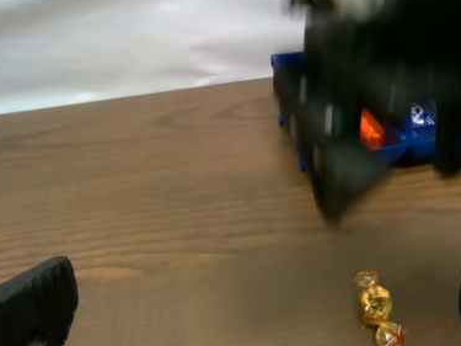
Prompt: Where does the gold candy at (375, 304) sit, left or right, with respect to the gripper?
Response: The gold candy at (375, 304)? right.

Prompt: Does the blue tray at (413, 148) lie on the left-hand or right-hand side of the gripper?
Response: My answer: right.

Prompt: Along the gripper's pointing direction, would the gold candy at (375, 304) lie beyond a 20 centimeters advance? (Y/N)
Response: N

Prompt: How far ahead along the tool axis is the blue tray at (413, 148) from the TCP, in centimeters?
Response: Approx. 27.4 centimeters.

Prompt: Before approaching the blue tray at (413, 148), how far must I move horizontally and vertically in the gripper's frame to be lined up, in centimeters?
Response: Move 13.0 centimeters to the right and 10.5 centimeters down.

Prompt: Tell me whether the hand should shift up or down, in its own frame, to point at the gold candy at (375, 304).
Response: You'd move down.

